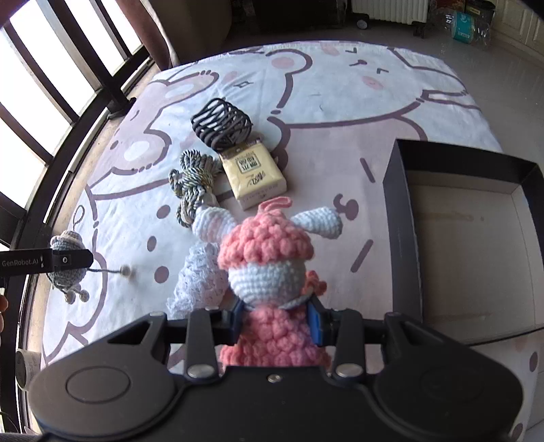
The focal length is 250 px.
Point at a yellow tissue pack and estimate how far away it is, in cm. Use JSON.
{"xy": [255, 178], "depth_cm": 25.8}
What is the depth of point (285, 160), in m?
0.30
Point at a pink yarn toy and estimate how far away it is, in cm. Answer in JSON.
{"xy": [263, 252], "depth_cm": 12.0}
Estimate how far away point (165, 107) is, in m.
0.42
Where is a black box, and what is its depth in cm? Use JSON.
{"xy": [465, 210], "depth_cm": 22.7}
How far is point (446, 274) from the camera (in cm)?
20.6
